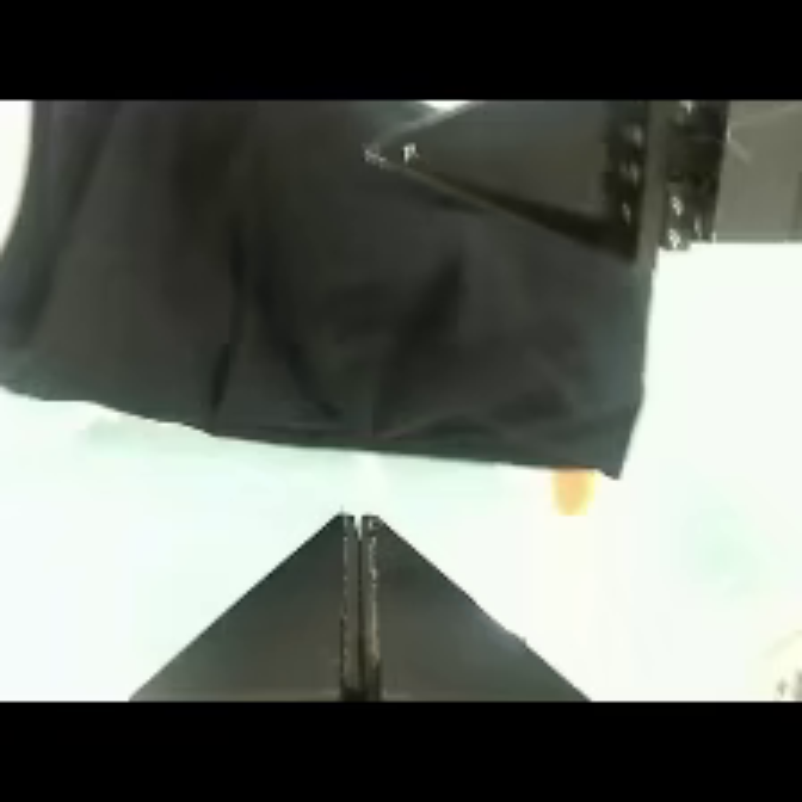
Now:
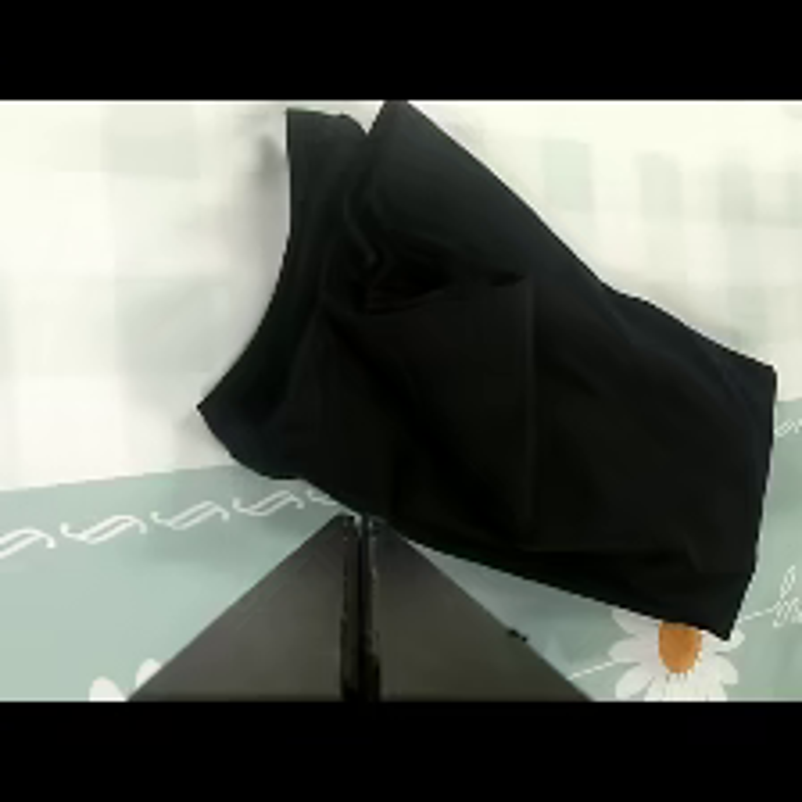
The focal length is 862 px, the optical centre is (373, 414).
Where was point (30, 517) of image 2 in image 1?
out of view
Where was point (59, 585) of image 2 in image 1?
out of view
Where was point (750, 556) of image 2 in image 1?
[635, 388]
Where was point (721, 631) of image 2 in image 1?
[610, 471]
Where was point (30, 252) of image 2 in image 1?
out of view
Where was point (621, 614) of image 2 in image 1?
[506, 473]
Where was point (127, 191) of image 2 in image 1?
out of view
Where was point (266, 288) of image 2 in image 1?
[24, 173]
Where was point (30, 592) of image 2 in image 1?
out of view
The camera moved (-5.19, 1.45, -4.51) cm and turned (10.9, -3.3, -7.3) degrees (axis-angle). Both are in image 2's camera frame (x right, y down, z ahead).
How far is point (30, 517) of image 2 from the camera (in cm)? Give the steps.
In image 1: out of view, so can't triangulate
Depth by eye: about 31.6 cm
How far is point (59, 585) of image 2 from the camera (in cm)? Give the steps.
In image 1: out of view, so can't triangulate
Depth by eye: about 32.0 cm
